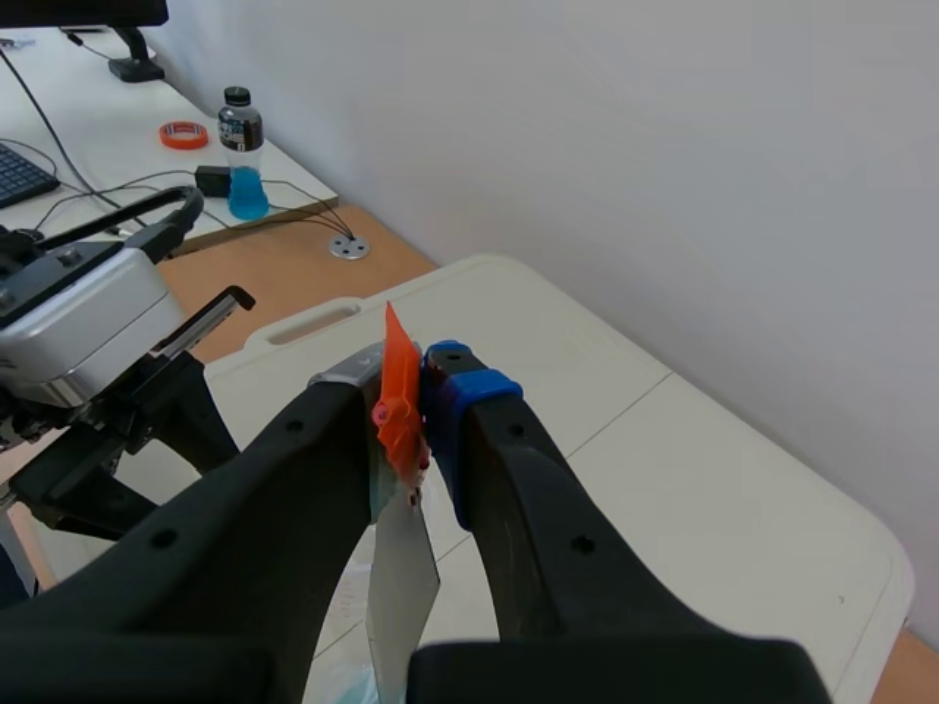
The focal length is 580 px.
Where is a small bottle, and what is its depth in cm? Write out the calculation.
Position in the image: (239, 121)
Edges: (237, 86), (247, 219)
Size in pixels = sqrt((247 - 237)^2 + (219 - 86)^2) = 133 px
Physical size ≈ 22.6 cm
Depth = focal length * physical size / size in pixels = 580 * 22.6 / 133 = 98.6 cm
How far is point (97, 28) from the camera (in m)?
1.45
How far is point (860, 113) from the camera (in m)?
0.51
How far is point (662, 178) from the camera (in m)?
0.67
